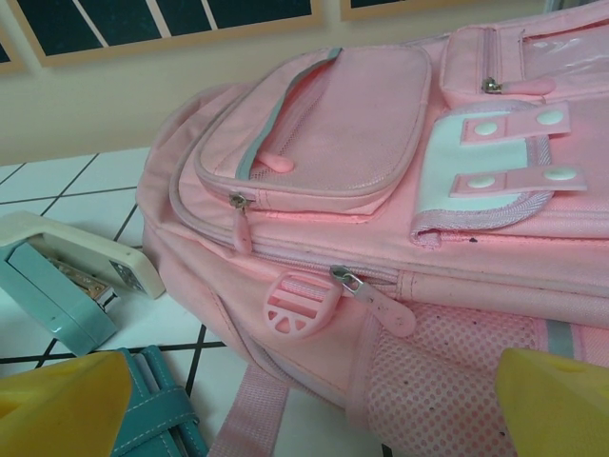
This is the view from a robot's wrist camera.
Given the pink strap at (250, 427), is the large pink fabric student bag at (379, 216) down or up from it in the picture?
Up
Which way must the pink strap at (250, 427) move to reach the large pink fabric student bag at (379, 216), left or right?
Right
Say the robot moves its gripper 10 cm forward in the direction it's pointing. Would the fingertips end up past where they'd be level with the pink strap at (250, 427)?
Yes
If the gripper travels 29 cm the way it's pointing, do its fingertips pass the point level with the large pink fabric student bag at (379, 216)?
Yes
